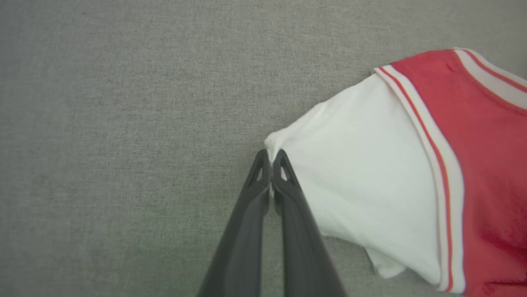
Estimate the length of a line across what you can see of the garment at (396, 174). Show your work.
True span: about 15.8 cm
Opposite edges: (396, 62), (396, 273)
Span in the image = 273 - 62 = 211 px
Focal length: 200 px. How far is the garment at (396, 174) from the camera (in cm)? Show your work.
Depth = focal length * true span / span in the image = 200 * 15.8 / 211 = 15.0 cm
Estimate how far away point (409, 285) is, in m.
0.127
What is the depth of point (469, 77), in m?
0.170
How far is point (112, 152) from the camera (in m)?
0.126
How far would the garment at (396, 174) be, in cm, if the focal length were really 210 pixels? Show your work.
Depth = focal length * true span / span in the image = 210 * 15.8 / 211 = 15.7 cm
